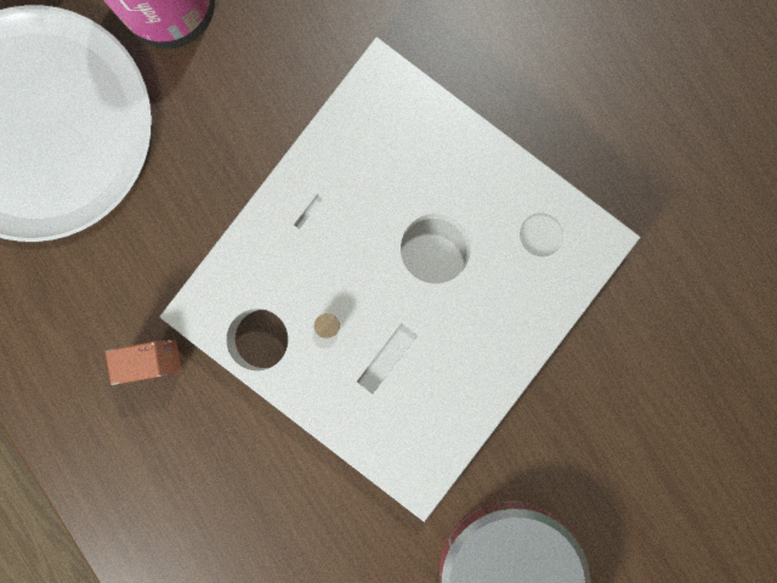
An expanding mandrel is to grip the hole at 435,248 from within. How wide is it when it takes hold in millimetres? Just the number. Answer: 41
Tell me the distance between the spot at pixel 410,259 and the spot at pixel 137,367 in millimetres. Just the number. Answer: 171
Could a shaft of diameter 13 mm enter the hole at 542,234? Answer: yes
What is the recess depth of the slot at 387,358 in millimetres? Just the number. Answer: 9
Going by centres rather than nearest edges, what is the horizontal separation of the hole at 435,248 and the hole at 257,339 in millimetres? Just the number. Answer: 115
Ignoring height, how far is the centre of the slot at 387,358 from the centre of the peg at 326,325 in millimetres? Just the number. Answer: 39
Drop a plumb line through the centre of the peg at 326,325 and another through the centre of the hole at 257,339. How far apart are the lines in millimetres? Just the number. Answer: 41
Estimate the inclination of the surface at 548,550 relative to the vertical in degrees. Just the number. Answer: 90
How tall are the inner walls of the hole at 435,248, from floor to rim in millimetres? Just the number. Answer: 24
